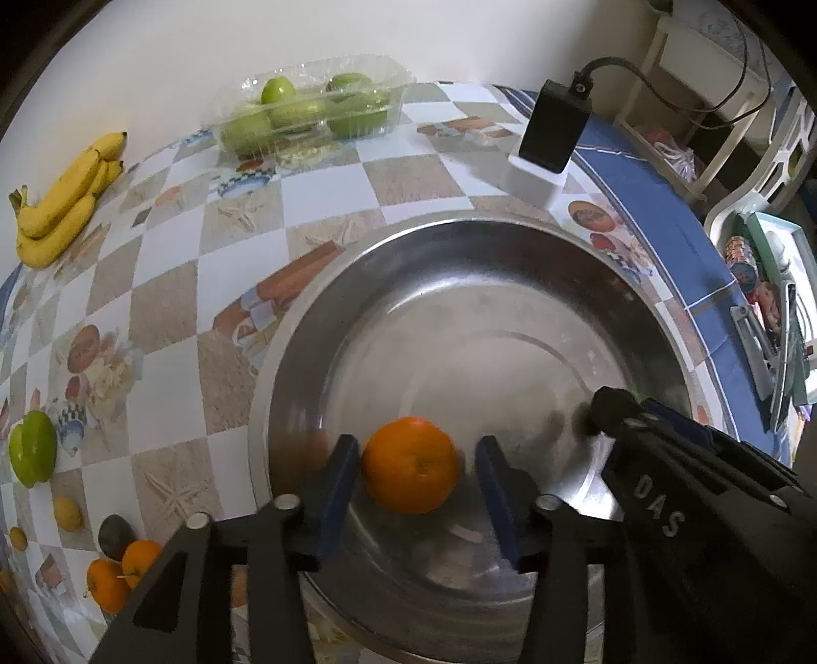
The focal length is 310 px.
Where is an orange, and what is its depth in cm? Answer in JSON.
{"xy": [409, 459], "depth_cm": 10.9}
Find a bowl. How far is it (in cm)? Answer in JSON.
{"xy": [475, 324], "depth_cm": 17.2}
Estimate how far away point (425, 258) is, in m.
0.16
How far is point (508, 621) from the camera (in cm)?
10.9
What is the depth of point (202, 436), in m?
0.14
